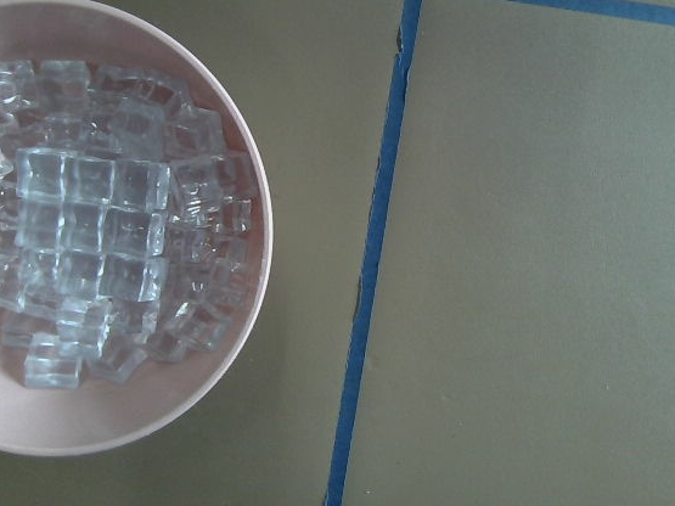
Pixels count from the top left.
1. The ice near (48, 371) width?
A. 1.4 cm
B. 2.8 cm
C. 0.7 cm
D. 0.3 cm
B.
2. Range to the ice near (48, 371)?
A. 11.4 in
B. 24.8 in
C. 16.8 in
A.
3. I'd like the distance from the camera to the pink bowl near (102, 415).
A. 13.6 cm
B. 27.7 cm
B.
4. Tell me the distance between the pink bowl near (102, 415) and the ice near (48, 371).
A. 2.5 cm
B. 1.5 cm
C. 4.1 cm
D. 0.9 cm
C.
